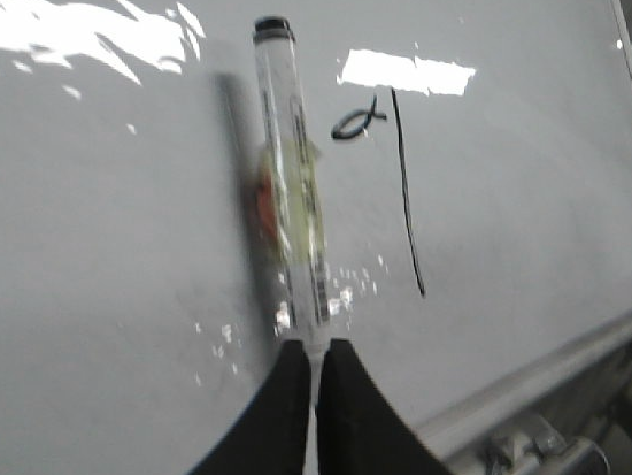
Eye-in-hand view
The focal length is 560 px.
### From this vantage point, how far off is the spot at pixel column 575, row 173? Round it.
44cm

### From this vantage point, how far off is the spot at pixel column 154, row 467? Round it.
18cm

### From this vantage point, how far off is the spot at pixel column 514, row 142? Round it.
38cm

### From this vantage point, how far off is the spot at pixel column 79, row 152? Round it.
18cm

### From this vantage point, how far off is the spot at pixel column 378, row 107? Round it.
29cm

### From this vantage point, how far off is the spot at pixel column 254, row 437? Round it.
8cm

